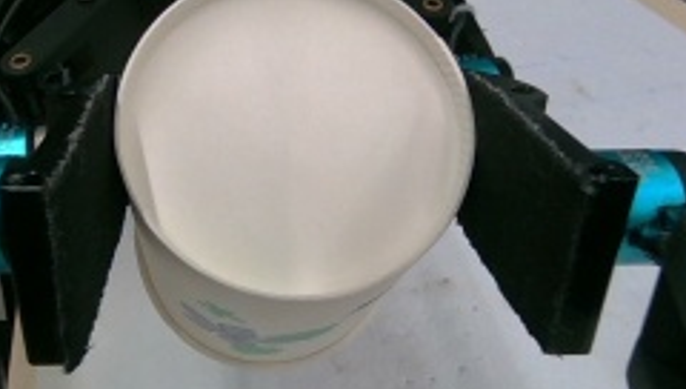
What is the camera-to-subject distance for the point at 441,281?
0.340 metres

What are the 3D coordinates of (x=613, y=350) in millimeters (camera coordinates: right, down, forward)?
(123, 72, 317)

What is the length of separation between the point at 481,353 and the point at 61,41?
24.1 cm

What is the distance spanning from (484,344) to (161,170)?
0.253 m

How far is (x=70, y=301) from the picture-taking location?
0.076 meters

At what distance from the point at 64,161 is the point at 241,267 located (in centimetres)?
3.0

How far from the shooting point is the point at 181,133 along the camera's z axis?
3.60 inches

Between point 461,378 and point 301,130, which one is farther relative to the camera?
point 461,378

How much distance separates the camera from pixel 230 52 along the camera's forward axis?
0.096 metres

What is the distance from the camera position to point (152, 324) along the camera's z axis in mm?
307

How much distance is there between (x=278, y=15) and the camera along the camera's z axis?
100 mm

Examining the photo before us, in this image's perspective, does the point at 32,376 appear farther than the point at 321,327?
Yes

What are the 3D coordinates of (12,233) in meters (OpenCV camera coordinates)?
(-0.039, 0.005, 0.069)

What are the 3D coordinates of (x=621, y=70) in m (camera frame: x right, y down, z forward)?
(0.207, -0.095, 0.504)

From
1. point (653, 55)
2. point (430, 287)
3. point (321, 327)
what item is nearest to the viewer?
point (321, 327)

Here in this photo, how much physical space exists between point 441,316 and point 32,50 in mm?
242

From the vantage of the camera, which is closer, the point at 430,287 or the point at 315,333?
the point at 315,333

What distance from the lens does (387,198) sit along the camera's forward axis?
96mm

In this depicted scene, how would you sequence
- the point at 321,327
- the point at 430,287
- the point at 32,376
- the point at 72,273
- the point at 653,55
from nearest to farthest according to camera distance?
the point at 72,273, the point at 321,327, the point at 32,376, the point at 430,287, the point at 653,55

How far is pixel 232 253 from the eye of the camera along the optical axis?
0.295 ft

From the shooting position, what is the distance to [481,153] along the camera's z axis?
101 mm

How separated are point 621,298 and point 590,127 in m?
0.148
